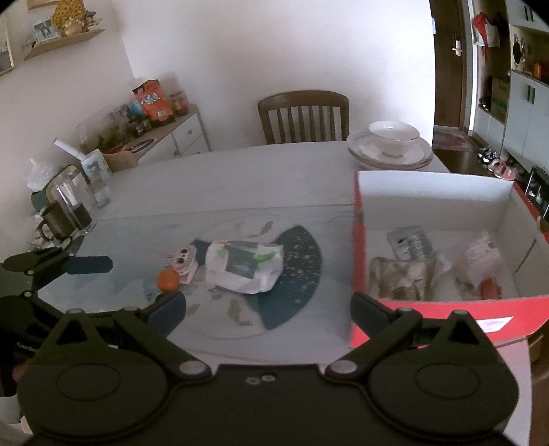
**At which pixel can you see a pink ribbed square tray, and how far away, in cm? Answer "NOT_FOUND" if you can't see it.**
NOT_FOUND

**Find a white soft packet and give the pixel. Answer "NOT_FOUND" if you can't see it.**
(244, 268)

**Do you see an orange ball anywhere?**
Yes.

